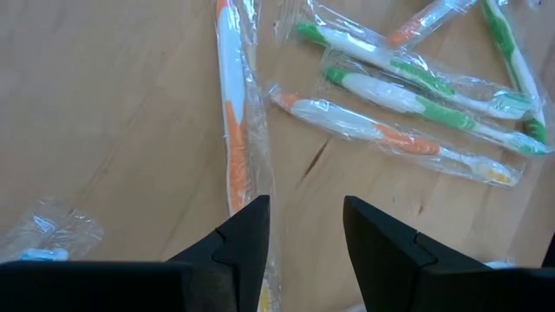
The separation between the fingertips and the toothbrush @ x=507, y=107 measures 0.194 m.
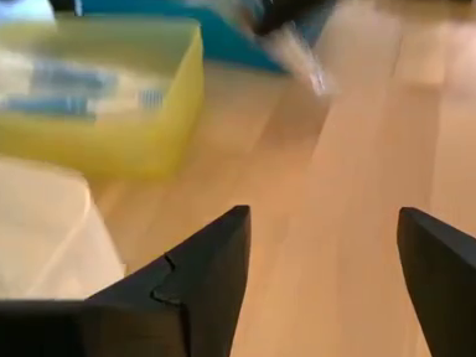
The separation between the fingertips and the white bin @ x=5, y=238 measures 0.262 m.
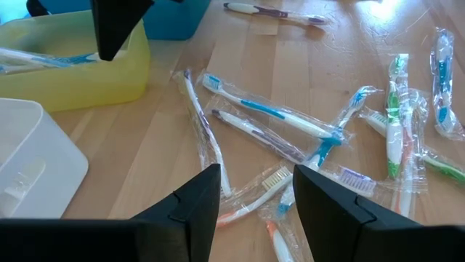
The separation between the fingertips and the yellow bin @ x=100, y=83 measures 0.250 m.
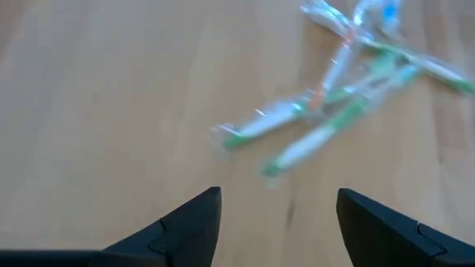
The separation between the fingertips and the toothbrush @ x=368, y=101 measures 0.184 m.
